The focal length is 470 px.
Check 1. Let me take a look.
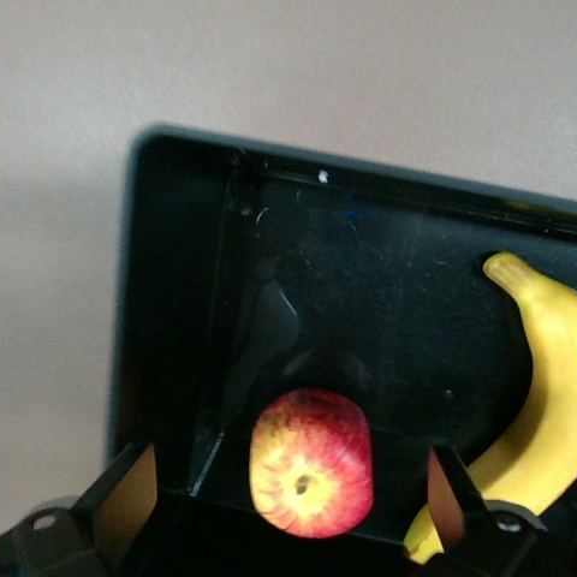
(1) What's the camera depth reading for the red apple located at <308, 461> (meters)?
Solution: 0.228 m.
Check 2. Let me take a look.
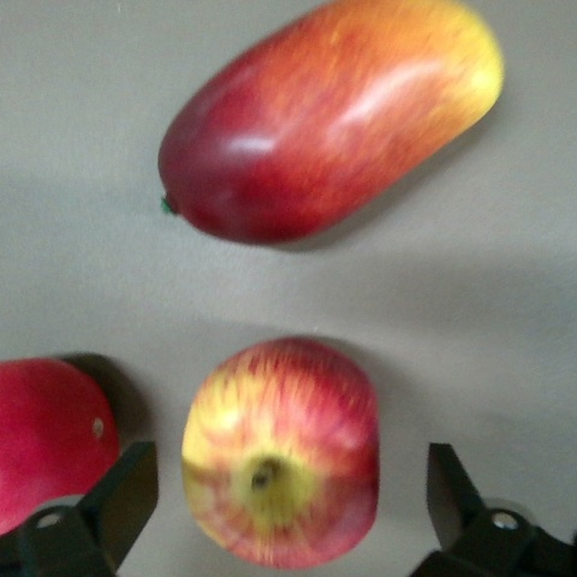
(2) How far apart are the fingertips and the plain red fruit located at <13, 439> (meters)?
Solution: 0.094 m.
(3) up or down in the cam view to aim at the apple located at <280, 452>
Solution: Up.
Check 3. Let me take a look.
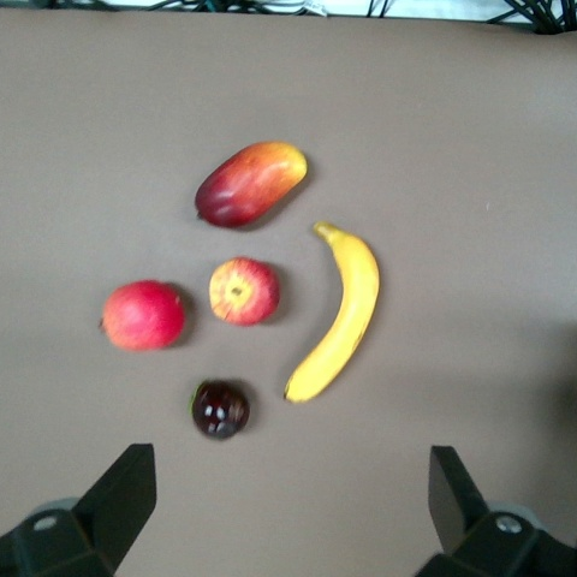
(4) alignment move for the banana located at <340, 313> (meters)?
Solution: 0.030 m right, 0.015 m up.
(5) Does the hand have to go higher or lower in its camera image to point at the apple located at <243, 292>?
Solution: Up.
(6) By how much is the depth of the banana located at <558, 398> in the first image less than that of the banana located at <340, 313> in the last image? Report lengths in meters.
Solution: 0.242 m.
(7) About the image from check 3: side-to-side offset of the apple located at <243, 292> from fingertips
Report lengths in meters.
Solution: 0.065 m left.
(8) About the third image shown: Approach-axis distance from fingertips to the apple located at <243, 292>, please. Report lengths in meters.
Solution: 0.287 m.
